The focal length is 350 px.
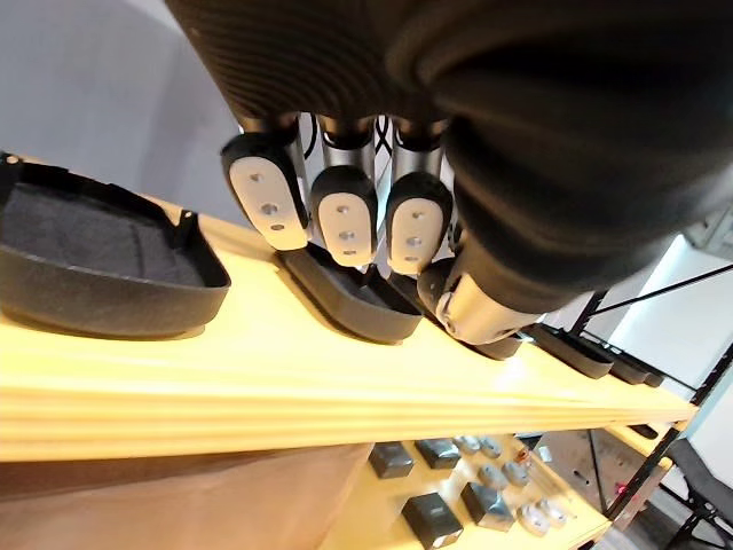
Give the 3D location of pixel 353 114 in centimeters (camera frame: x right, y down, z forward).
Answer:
(-0.5, -3.5, 7.1)

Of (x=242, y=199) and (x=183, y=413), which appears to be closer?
(x=242, y=199)

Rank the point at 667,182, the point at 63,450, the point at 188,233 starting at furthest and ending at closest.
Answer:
the point at 188,233 → the point at 63,450 → the point at 667,182

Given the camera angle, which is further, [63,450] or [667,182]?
[63,450]

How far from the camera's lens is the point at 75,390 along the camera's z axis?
0.160 meters

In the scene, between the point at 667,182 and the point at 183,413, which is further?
the point at 183,413

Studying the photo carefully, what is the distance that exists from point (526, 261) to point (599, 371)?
75.6 centimetres

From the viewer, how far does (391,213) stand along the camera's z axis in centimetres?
9.6

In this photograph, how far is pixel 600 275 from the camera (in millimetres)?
68

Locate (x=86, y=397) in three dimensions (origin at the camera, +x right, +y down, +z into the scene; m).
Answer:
(-0.139, 0.053, 0.163)

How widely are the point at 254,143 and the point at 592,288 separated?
3.32 inches

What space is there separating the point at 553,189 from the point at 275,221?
0.268 feet

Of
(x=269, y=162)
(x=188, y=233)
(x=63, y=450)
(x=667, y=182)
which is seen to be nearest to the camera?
(x=667, y=182)

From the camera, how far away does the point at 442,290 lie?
0.104 meters

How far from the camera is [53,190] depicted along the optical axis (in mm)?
336

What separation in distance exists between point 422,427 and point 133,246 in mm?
309

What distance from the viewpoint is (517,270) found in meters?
0.074

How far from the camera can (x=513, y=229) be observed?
0.229 ft

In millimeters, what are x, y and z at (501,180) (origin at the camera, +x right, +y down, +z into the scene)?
(23, -19, 63)

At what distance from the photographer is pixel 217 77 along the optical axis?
6.5cm

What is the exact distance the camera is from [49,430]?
0.158 metres

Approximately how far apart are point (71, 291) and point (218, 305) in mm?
77
